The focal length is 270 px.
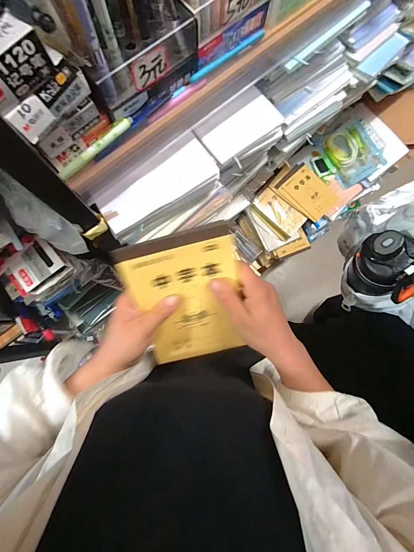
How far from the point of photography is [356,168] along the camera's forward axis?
36.41 inches

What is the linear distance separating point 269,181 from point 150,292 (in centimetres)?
73.6

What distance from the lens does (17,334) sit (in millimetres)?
606

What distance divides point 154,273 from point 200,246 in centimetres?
6.1

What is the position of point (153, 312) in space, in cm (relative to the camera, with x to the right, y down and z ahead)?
(-6.4, 4.3, 32.3)

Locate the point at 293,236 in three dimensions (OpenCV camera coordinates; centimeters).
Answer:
(29.5, -13.7, 93.5)

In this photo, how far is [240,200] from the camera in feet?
2.459

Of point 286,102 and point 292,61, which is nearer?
point 292,61

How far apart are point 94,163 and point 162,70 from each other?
13.9cm

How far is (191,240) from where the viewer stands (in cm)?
30.0

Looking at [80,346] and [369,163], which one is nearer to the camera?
[80,346]

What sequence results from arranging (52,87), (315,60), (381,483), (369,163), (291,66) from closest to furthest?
(381,483) < (52,87) < (291,66) < (315,60) < (369,163)

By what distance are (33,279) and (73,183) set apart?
6.48 inches

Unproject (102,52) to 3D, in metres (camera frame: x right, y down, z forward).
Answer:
(-0.106, -0.227, 0.278)

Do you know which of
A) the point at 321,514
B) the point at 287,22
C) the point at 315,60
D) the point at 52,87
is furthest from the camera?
the point at 315,60

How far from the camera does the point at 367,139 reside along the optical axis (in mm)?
916

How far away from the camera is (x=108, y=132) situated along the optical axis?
0.335m

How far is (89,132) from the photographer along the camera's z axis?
327 mm

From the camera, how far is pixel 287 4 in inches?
15.01

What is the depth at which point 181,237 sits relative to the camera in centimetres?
29.6

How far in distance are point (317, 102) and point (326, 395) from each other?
21.77 inches

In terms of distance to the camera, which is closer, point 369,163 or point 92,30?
point 92,30

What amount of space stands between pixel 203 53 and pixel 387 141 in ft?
2.875
